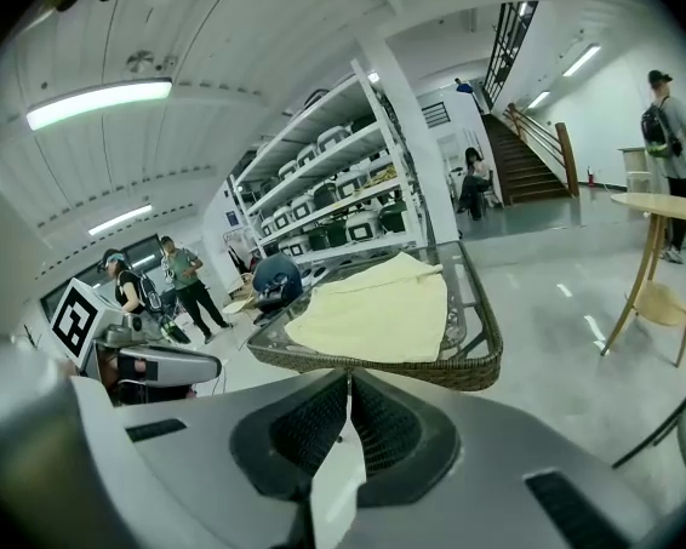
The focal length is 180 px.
the spot at pixel <388, 167> to the spot at pixel <240, 280> dist (meters): 4.8
farthest of the spot at pixel <388, 167> and the spot at pixel <240, 280>: spot at pixel <240, 280>
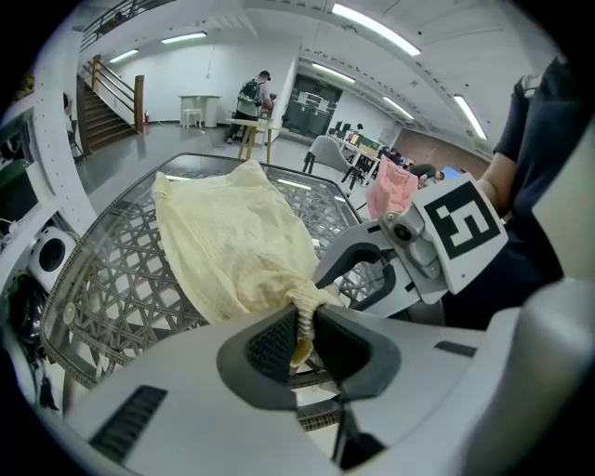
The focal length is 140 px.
the spot at pixel <327, 158> to the spot at pixel <231, 177> dist (meters): 1.2
farthest of the spot at pixel <231, 150> and the spot at pixel <306, 215>: spot at pixel <231, 150>
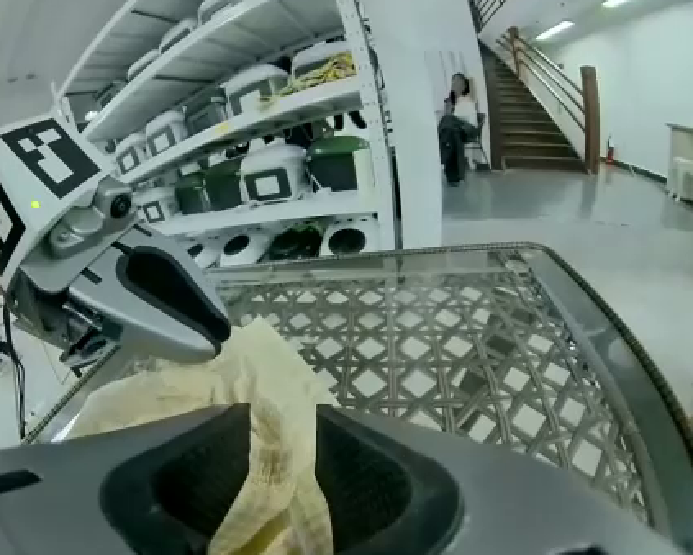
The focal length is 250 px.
the spot at pixel <161, 169> to the spot at pixel <351, 205> dist (meters): 1.2
farthest of the spot at pixel <389, 180> and the spot at pixel <264, 244>: spot at pixel <264, 244>
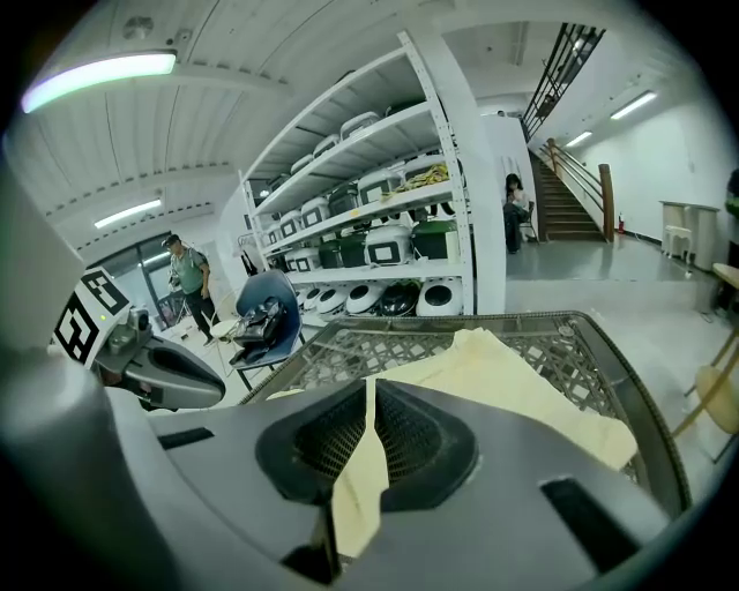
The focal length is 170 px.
the spot at pixel <385, 331> to the spot at pixel <485, 358> dist (meters): 0.2
farthest of the spot at pixel <330, 350> and the spot at pixel <344, 159>: spot at pixel <344, 159>
